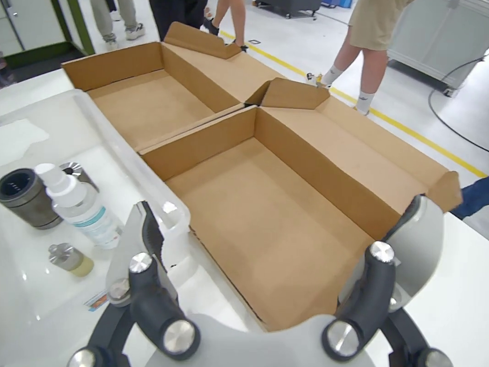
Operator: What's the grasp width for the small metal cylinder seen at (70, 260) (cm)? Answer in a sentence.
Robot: Side to side, the width of the small metal cylinder seen at (70, 260) is about 2.6 centimeters.
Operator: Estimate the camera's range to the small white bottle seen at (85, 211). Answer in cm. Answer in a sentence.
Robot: The distance between the lens and the small white bottle seen at (85, 211) is 21.9 centimeters.
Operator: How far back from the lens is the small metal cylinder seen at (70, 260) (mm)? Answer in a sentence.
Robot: The camera sees the small metal cylinder seen at (70, 260) at a depth of 234 millimeters.
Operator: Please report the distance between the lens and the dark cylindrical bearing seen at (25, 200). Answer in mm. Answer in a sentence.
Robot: From the viewpoint of this photo, the dark cylindrical bearing seen at (25, 200) is 243 millimeters away.
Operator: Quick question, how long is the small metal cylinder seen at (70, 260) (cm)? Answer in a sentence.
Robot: At full length, the small metal cylinder seen at (70, 260) measures close to 5.5 centimeters.
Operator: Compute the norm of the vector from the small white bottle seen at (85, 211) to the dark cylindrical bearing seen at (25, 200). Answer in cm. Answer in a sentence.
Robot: The distance of the small white bottle seen at (85, 211) from the dark cylindrical bearing seen at (25, 200) is about 10.4 centimeters.
